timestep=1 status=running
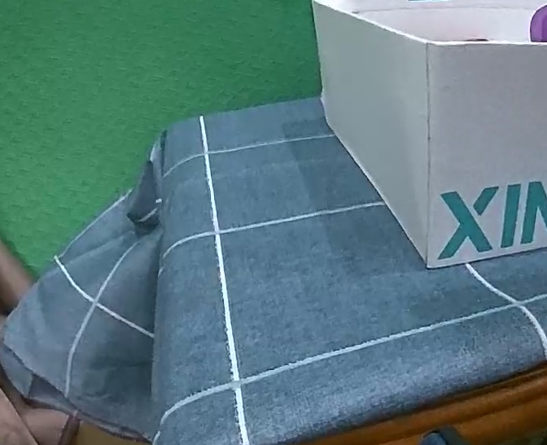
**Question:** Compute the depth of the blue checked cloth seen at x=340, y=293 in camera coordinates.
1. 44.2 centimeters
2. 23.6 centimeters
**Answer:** 2

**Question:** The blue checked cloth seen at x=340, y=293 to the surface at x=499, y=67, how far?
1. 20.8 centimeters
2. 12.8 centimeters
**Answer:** 2

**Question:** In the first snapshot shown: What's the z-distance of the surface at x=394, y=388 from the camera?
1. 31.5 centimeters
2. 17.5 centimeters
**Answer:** 2

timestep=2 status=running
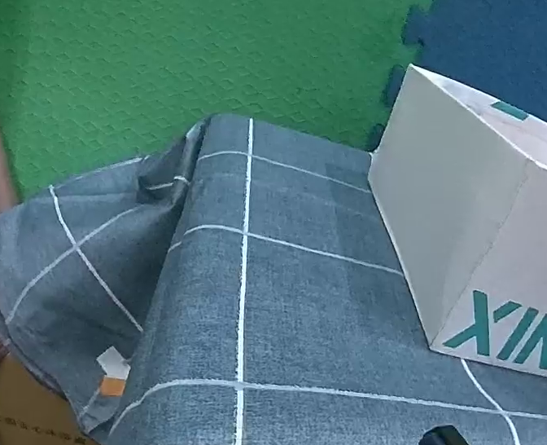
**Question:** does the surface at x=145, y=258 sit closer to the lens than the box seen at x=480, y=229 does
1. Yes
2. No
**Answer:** 2

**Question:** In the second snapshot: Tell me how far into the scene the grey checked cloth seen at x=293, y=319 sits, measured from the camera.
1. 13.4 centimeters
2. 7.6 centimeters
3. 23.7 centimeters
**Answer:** 3

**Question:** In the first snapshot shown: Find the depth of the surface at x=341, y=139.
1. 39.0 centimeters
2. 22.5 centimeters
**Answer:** 1

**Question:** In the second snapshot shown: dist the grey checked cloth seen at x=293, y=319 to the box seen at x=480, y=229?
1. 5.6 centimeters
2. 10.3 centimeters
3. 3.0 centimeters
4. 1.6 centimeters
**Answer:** 2

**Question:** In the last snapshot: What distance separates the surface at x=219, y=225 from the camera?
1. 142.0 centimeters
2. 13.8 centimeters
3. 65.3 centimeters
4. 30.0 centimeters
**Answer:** 4

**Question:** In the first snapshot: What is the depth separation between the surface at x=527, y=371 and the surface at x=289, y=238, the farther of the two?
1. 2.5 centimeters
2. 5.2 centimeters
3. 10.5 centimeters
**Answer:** 3

